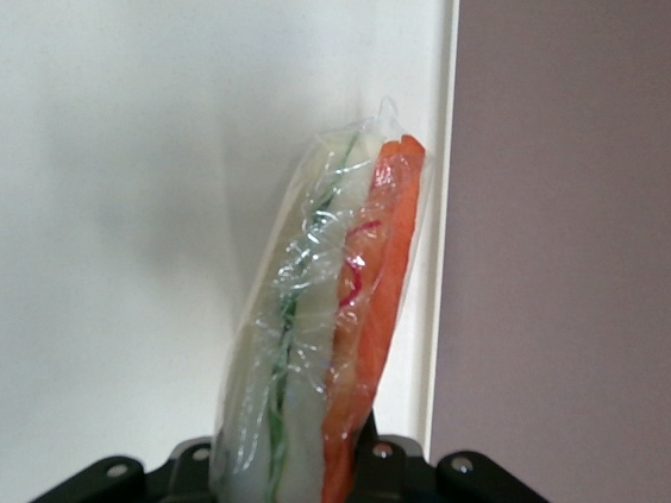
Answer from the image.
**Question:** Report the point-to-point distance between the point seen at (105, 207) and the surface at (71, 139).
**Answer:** The distance is about 38 millimetres.

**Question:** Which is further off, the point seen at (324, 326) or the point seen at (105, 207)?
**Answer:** It would be the point seen at (105, 207).

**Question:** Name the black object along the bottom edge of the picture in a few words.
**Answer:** A robot gripper

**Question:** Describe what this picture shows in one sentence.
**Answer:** A black gripper holds a clear plastic-wrapped item with pale, green and orange strips, in front of a white surface with a mauve area to the right.

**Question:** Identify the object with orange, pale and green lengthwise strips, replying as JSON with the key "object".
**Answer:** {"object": "plastic-wrapped food item"}

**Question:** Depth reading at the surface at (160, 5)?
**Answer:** I'd estimate 234 millimetres.

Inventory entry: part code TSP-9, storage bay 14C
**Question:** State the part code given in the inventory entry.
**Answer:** TSP-9

